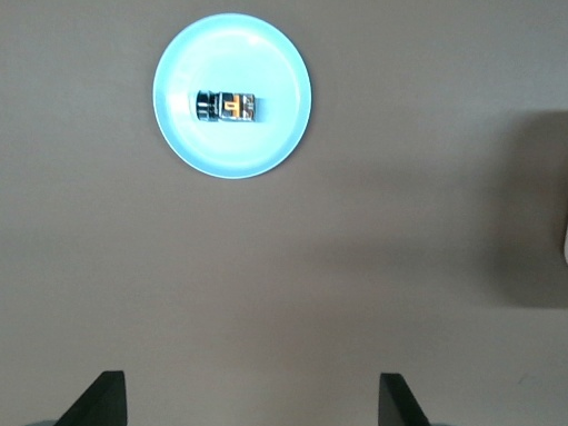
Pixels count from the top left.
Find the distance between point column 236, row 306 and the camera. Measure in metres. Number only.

0.576

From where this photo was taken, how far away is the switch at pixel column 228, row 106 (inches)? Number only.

19.4

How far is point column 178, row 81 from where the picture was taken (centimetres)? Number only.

51.7

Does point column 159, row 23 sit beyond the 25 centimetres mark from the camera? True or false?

true

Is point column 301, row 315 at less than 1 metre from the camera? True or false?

true

